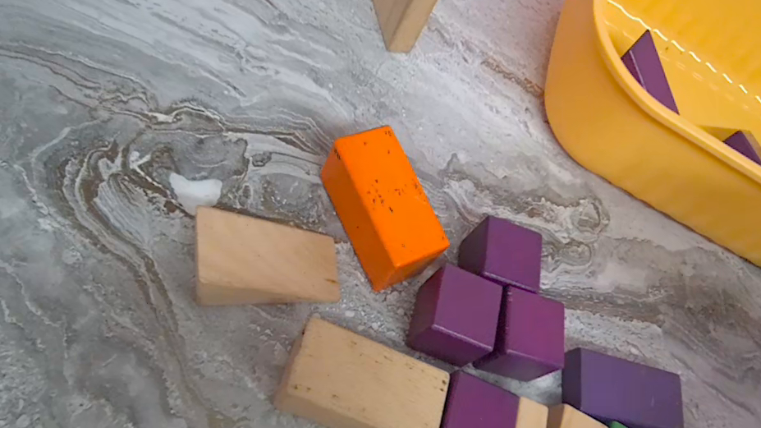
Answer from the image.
A gripper closing on the orange block at x=368, y=174 needs an opening of about 3.7 centimeters.
The purple brick at x=614, y=390 sits 26.4 centimeters from the camera.
In real life, the orange block at x=368, y=174 is about 6.2 centimeters long.
The segment joining the orange block at x=368, y=174 and the purple brick at x=614, y=390 has a length of 15.0 centimeters.
